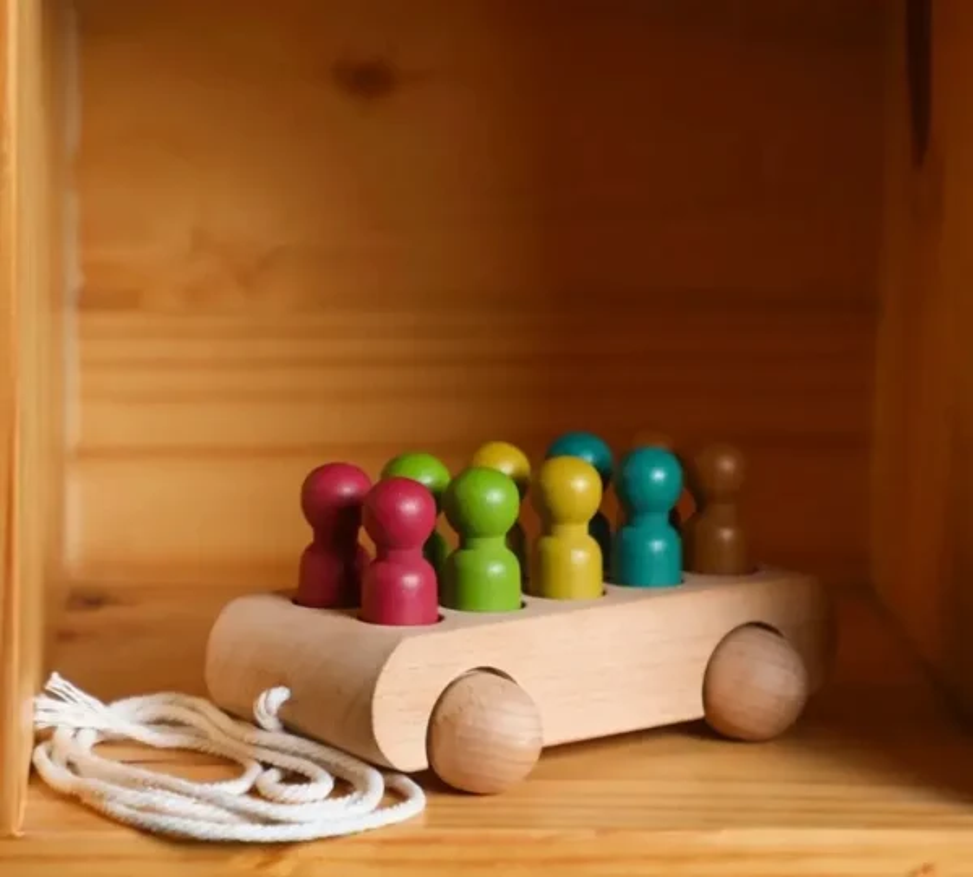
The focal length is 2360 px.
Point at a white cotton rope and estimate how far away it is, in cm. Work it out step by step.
Location: (221, 796)
Edges: (36, 728), (422, 809)
Apparent size = √((422 − 36)² + (809 − 728)²) = 394 px
Real size ≈ 11.8 cm
Depth = focal length × real size ÷ apparent size = 2360 × 11.8 ÷ 394 = 70.7 cm
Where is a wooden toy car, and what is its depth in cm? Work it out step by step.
Location: (532, 671)
Edges: (211, 691), (829, 652)
Apparent size = √((829 − 211)² + (691 − 652)²) = 619 px
Real size ≈ 19.5 cm
Depth = focal length × real size ÷ apparent size = 2360 × 19.5 ÷ 619 = 74.3 cm
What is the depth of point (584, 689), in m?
0.747
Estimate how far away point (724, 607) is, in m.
0.781
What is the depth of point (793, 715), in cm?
77.8
